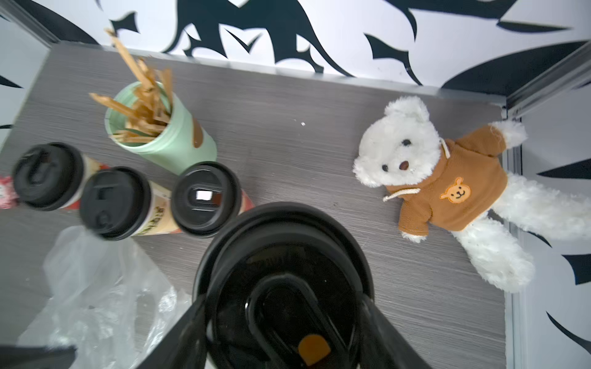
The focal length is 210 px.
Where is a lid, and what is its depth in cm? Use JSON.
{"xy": [115, 199], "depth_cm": 24.8}
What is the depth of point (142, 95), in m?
0.247
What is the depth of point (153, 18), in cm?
46.5
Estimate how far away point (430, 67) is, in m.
0.422
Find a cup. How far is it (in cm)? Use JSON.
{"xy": [210, 199], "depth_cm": 24.3}
